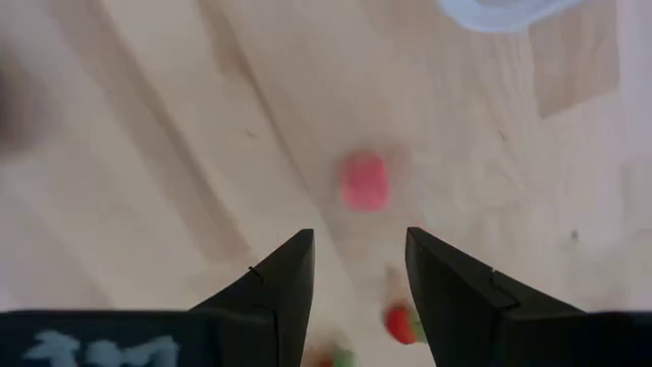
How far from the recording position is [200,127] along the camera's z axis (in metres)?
0.168

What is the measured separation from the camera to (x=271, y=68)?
0.531 ft

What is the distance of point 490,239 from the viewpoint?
223 mm

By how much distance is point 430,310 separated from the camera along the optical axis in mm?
85

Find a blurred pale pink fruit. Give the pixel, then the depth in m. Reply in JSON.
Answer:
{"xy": [364, 180], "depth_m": 0.192}

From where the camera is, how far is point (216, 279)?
20.5 centimetres

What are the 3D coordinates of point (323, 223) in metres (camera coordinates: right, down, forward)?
(-0.002, 0.023, 0.200)

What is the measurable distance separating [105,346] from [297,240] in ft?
0.201

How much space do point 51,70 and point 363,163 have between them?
0.516ft

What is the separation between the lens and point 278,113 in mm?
171

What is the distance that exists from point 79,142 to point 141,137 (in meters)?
0.030

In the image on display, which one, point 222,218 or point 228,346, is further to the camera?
point 222,218

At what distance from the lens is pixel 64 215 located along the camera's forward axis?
0.176 meters

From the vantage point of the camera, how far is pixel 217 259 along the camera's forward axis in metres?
0.199

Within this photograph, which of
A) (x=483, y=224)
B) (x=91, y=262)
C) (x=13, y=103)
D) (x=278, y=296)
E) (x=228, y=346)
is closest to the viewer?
(x=228, y=346)

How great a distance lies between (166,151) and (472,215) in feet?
0.613

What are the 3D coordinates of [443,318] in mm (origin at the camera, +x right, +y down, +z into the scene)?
(27, 31, 77)

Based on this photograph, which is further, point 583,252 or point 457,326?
point 583,252
